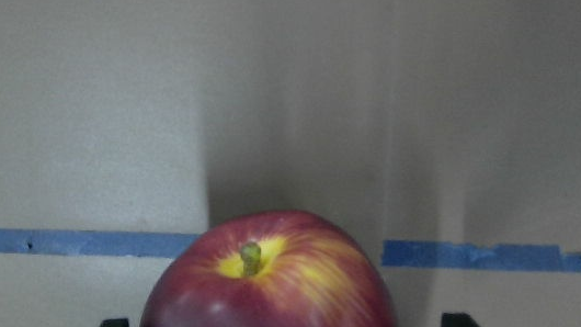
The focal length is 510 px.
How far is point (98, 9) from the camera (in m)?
0.17
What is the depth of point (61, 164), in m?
0.19
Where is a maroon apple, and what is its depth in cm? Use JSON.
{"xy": [270, 314], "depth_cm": 12.3}
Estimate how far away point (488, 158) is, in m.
0.17
